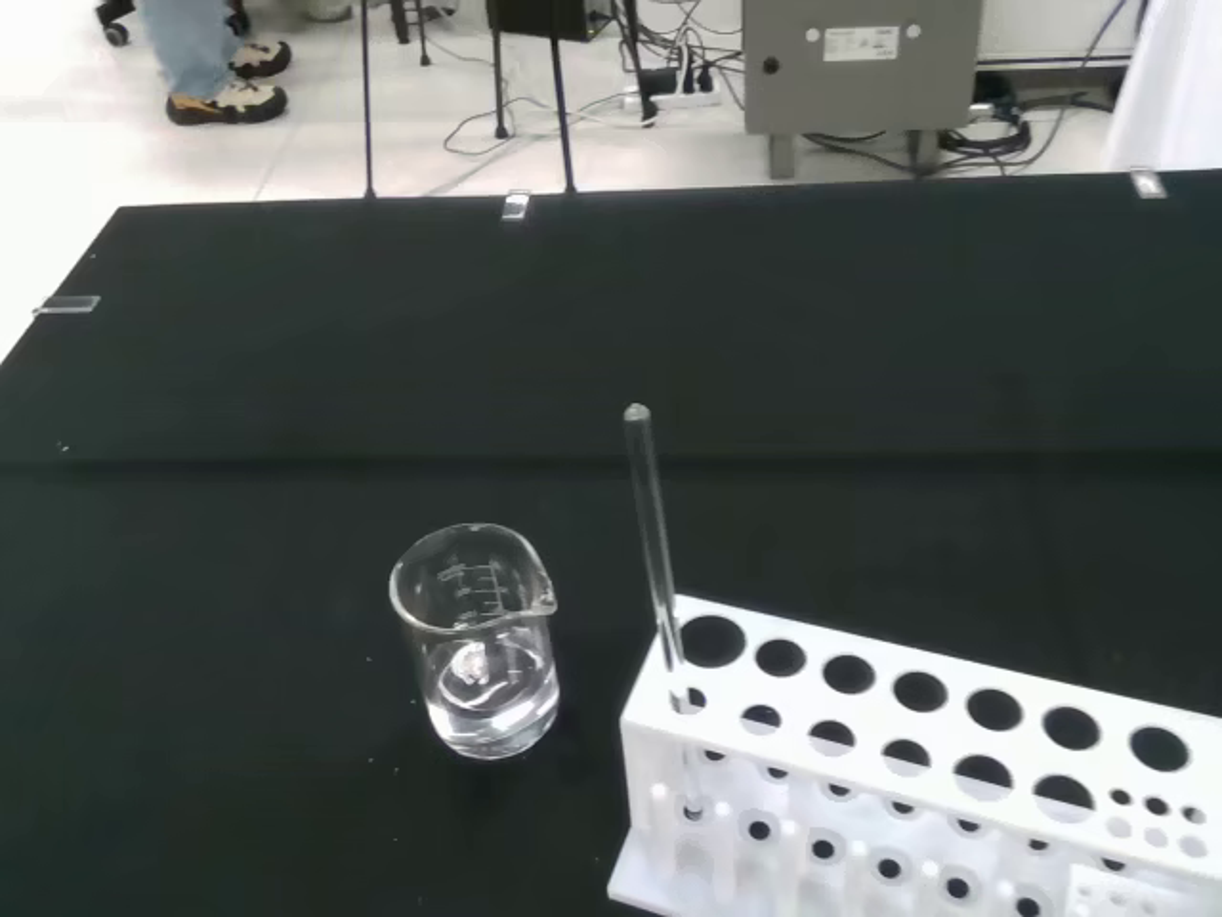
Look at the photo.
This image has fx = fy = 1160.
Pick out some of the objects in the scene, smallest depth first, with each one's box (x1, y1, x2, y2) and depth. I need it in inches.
- glass stirring rod: [624, 403, 703, 821]; 14.3 in
- white test tube rack: [609, 596, 1222, 917]; 17.6 in
- glass beaker: [390, 523, 559, 758]; 22.6 in
- gray metal box: [743, 0, 983, 134]; 88.2 in
- brown shoe: [166, 80, 288, 126]; 108.4 in
- brown shoe: [229, 42, 292, 80]; 115.7 in

